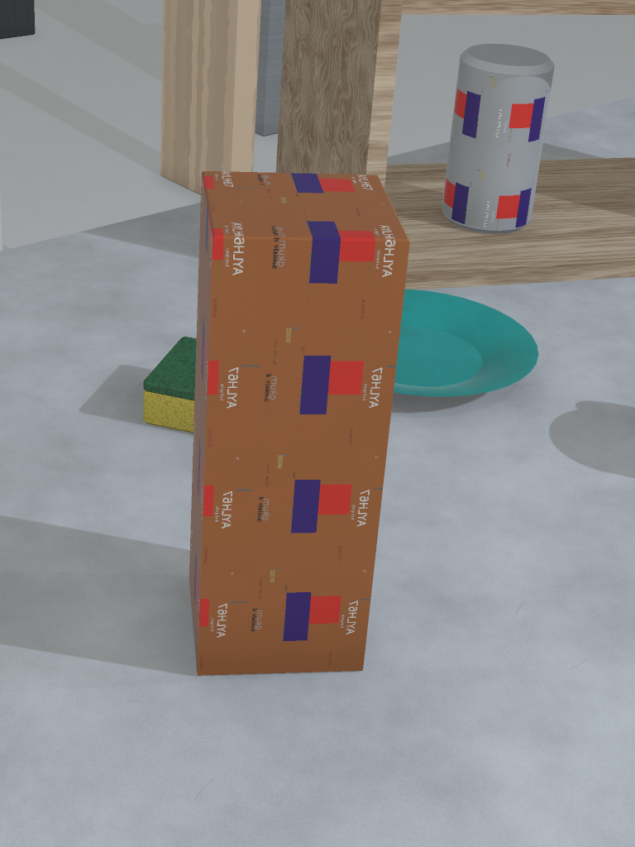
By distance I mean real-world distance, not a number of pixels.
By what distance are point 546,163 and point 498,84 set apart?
215mm

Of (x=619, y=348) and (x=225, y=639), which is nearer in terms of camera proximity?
(x=225, y=639)

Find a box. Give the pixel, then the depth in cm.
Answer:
(291,416), 53.0 cm

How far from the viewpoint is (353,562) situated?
1.860 ft

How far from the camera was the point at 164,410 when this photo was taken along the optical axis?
75.8cm

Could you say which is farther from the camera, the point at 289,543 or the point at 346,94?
the point at 346,94

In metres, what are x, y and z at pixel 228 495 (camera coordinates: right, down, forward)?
(-0.034, 0.028, 0.544)

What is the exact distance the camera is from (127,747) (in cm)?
54.7

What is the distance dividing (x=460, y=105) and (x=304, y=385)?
51.6 cm

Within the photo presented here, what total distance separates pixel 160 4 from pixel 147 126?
1.21 metres

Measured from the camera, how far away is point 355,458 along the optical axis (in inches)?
21.36

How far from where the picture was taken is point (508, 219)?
1007 millimetres

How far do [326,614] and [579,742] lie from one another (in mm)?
115

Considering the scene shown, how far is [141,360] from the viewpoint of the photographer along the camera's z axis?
2.731 ft

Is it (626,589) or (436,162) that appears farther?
(436,162)

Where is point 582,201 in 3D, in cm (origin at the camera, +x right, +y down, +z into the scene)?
(20.6, -17.2, 108.8)

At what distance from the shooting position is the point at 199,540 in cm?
56.7

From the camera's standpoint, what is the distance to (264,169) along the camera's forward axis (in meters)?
3.08
